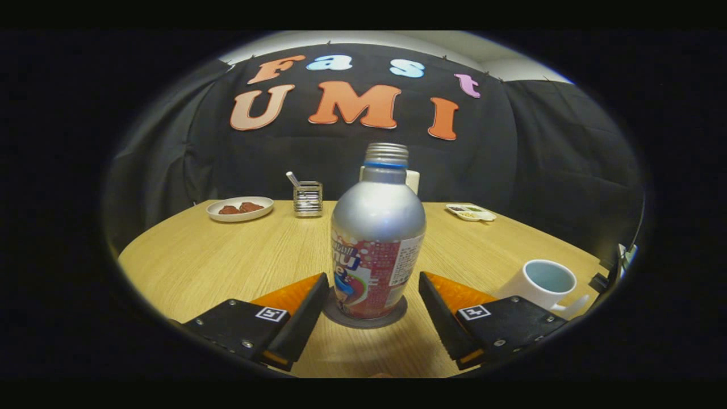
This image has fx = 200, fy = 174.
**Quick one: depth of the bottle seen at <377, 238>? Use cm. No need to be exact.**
10cm or so.

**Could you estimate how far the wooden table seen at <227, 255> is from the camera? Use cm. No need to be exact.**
21cm from the camera.

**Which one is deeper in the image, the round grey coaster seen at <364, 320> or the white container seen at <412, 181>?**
The white container is farther.

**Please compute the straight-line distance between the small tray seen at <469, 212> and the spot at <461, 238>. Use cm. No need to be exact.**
Roughly 25cm in a straight line.

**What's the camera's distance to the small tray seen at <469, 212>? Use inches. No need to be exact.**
The camera is 22in from the small tray seen at <469, 212>.

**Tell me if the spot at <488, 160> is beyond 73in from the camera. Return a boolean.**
False

